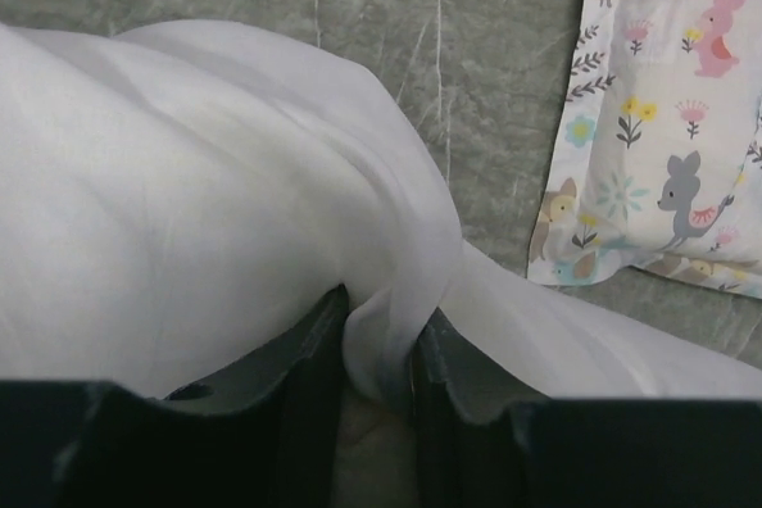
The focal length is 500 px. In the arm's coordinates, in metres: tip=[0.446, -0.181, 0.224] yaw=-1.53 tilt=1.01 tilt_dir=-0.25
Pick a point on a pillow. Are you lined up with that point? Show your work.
Pillow: pixel (680, 172)
Spot straight below the gripper: (378, 300)
Gap right in the picture ≈ 0.298 m
Gap up in the picture ≈ 0.088 m
Picture right, in the arm's axes = (cos(yaw), sin(yaw)) = (cos(-1.53), sin(-1.53)) = (0.041, -0.999)
Picture up, in the arm's axes = (-sin(yaw), cos(yaw)) = (0.999, 0.041)
Move = gap right × picture right + gap up × picture up = 0.298 × (0.041, -0.999) + 0.088 × (0.999, 0.041) = (0.100, -0.294) m
New position = tip + move = (0.446, -0.181) + (0.100, -0.294) = (0.546, -0.475) m
Distance to move = √(0.100² + (-0.294)²) = 0.311 m
Lined up (within 0.02 m)? 0.311 ≥ 0.02, so no
